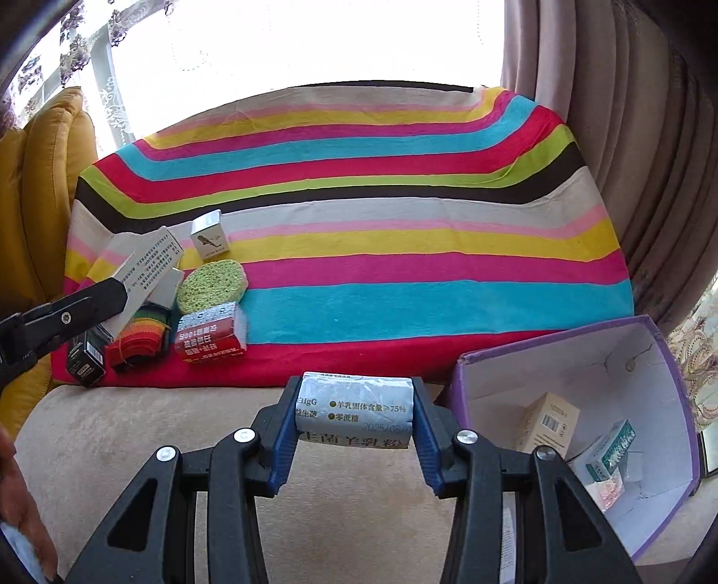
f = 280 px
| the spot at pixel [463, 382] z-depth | 18.4 centimeters. |
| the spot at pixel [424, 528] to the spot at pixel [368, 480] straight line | 4.2 centimeters. |
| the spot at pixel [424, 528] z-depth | 10.8 centimeters. |
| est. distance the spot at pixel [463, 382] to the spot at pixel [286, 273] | 19.7 centimeters. |
